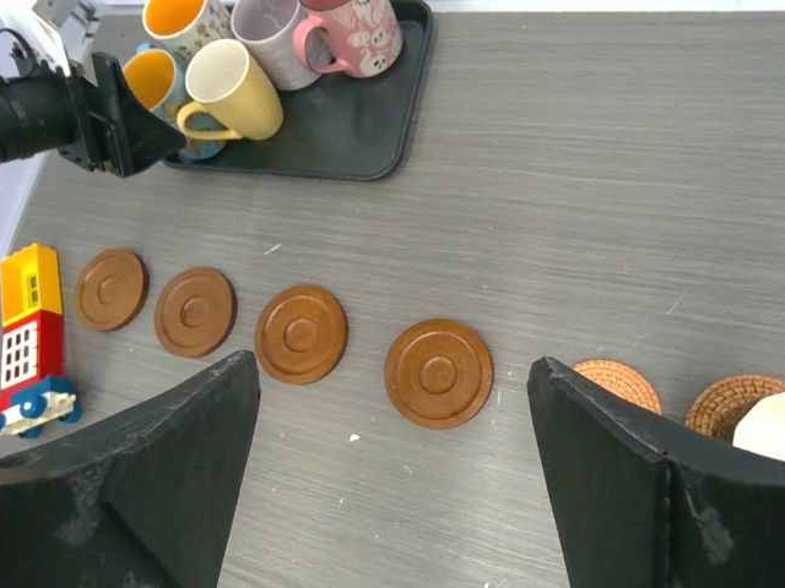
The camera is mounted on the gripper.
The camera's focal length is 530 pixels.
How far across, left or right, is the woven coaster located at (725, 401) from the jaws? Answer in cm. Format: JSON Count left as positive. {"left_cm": -28.0}
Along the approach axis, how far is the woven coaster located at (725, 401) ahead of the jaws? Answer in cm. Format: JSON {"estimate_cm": 14.1}
